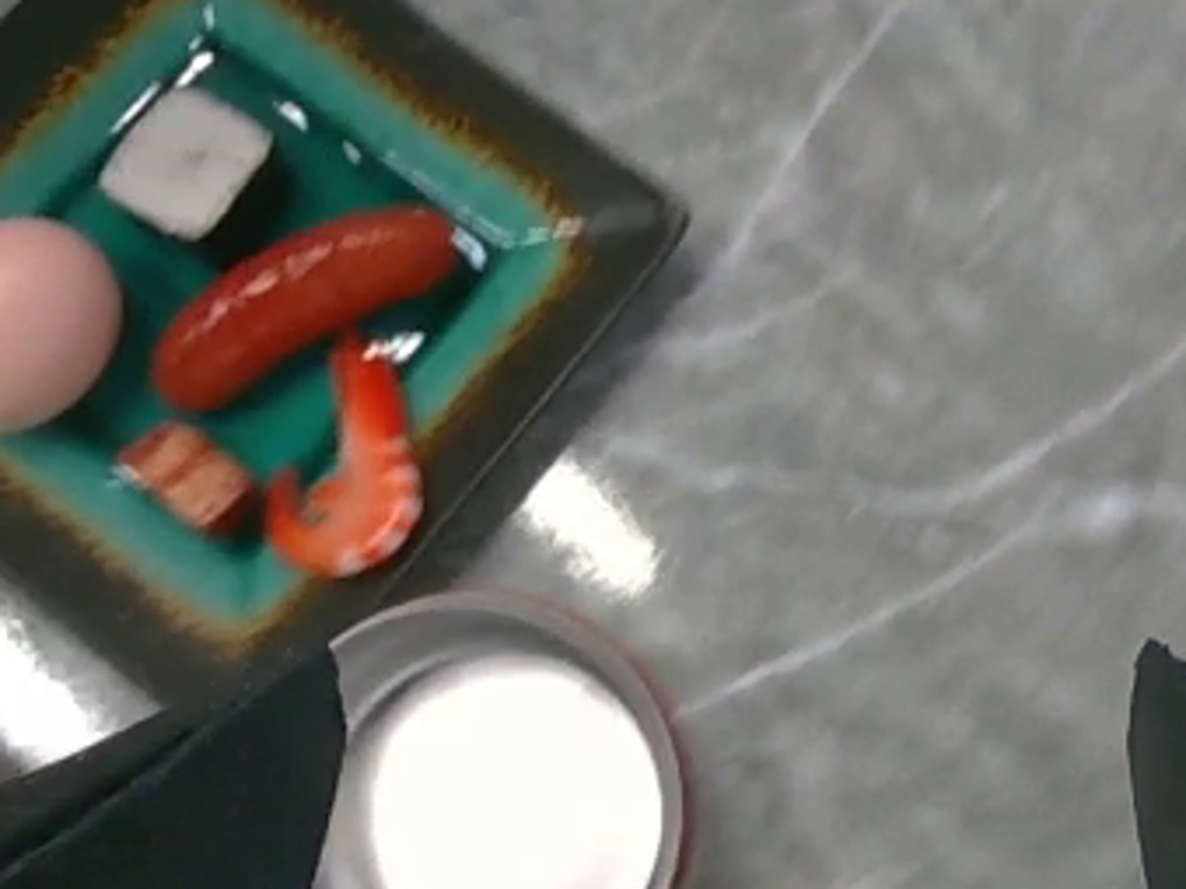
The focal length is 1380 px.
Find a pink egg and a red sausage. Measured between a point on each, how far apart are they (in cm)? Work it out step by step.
Pink egg: at (29, 292), depth ≈ 37.4 cm
Red sausage: at (334, 274), depth ≈ 39.1 cm
Offset in the image plane ≈ 7.9 cm
Depth offset = 39.1 − 37.4 = 1.7 cm
Distance = √(offset in the image plane² + depth offset²) = √(7.9² + 1.7²) = 8.1 cm
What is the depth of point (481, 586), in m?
0.408
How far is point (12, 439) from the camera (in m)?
0.396
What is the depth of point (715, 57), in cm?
45.0
